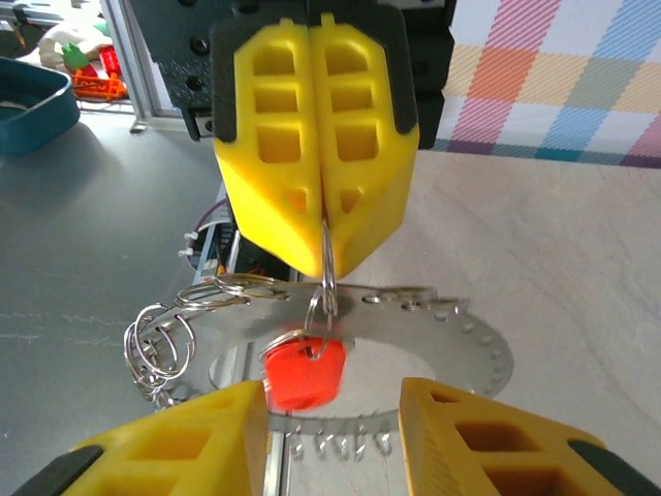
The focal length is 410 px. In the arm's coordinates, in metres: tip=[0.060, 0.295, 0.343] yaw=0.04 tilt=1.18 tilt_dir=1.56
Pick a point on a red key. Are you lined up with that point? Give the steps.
Red key: pixel (294, 374)
Going straight down, the gripper lands: below the picture
Error right in the picture ≈ -0.008 m
Error up in the picture ≈ 0.015 m
Picture right, in the arm's axes = (cos(yaw), sin(yaw)) = (cos(0.04), sin(0.04)) = (0.999, 0.040)
Picture up, in the arm's axes = (-sin(yaw), cos(yaw)) = (-0.040, 0.999)
Move = error right × picture right + error up × picture up = -0.008 × (0.999, 0.040) + 0.015 × (-0.040, 0.999) = (-0.009, 0.015) m
Goal = tip + move = (0.060, 0.295) + (-0.009, 0.015) = (0.051, 0.310) m
Length of the move = √((-0.009)² + 0.015²) = 0.017 m
Lined up (within 0.02 m)? 0.017 < 0.02, so yes
